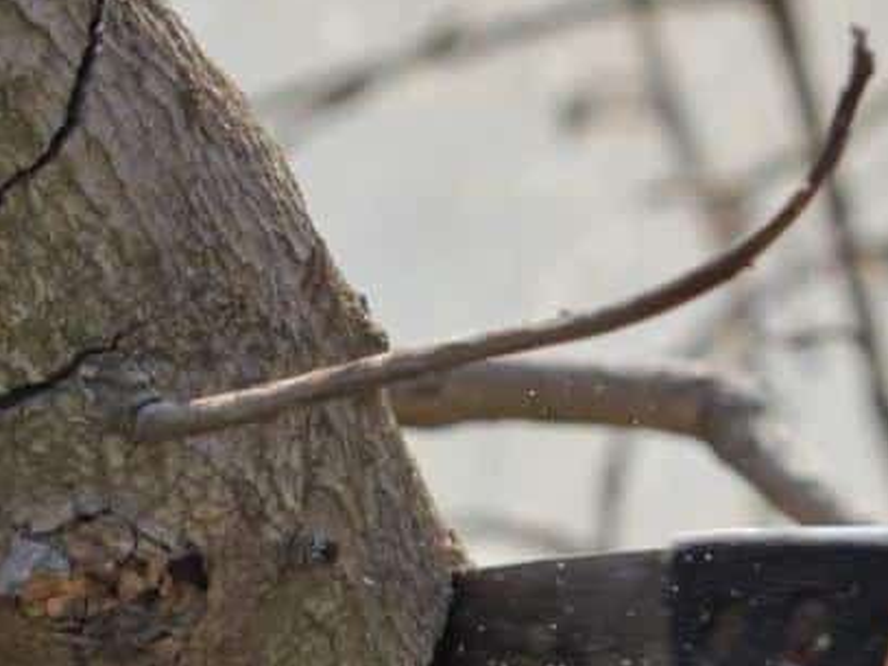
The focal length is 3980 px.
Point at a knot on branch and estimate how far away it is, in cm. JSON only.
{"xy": [105, 588], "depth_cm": 59.1}
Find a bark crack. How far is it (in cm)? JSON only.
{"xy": [49, 145], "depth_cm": 59.0}
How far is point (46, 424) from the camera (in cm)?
59.2
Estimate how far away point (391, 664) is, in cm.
62.4
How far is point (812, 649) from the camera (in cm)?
58.7
